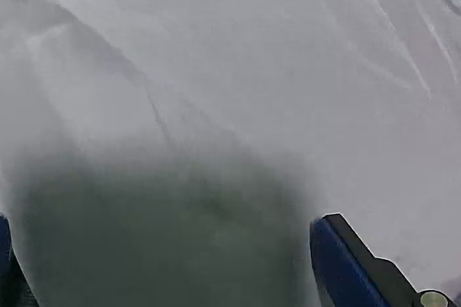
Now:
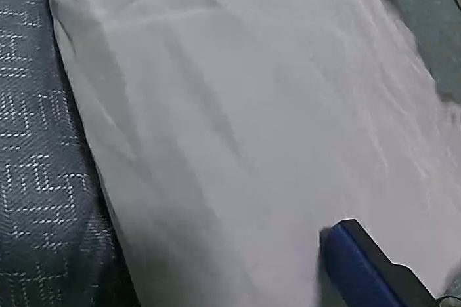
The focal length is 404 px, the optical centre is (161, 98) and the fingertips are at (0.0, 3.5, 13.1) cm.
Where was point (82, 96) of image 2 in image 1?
out of view
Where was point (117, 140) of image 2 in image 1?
[1, 184]
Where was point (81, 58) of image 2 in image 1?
out of view
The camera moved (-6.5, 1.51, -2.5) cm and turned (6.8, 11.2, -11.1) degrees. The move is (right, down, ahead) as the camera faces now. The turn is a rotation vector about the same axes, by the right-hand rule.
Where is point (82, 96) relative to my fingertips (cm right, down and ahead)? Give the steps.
Same point in image 1: out of view, so can't triangulate
Depth by eye ≈ 13.9 cm
Right of the camera = (x - centre x) · depth / focal length = (82 - 161) · 13.9 / 404 = -2.7 cm
Down from the camera = (y - centre y) · depth / focal length = (96 - 98) · 13.9 / 404 = -0.1 cm
Offset = (right, down, depth) - fingertips = (-2.7, -0.1, 13.9) - (0.0, 3.5, 13.1) = (-2.7, -3.6, 0.8) cm
Between the fingers? no
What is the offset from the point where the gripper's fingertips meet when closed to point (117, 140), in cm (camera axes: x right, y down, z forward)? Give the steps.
Same point in image 1: (1, 184)
Lens distortion: noticeable, but triangulation still works here
Without the rotation = (1, 184) rotated by (-6.8, -11.2, 11.1) degrees = (-127, 202)
Shift in x = -127 - 117 = -244 px
Pixels from centre = -127 - 161 = -288 px
Depth = (focal length · move right - pixels from centre · move ahead) / shift = (404 · (-6.5) - (-288) · (-2.5)) / (-244) = (-2626 - 720) / (-244) = -3346 / (-244) = 13.7 cm
Right of the camera = (x - centre x) · depth / focal length = (117 - 161) · 13.7 / 404 = -1.5 cm
Down from the camera = (y - centre y) · depth / focal length = (140 - 98) · 13.7 / 404 = 1.4 cm
Offset = (right, down, depth) - fingertips = (-1.5, 1.4, 13.7) - (0.0, 3.5, 13.1) = (-1.5, -2.1, 0.6) cm
Between the fingers? maybe
